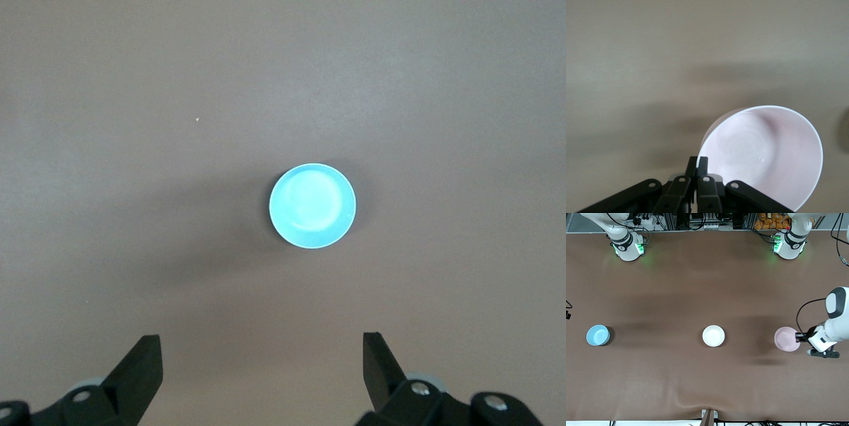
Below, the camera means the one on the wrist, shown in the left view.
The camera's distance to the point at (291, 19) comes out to 0.463m.
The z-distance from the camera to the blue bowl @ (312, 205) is 0.517m.
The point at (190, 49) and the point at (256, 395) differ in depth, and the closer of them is the point at (190, 49).
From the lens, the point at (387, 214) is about 0.523m away.
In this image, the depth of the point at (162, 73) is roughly 0.479m.
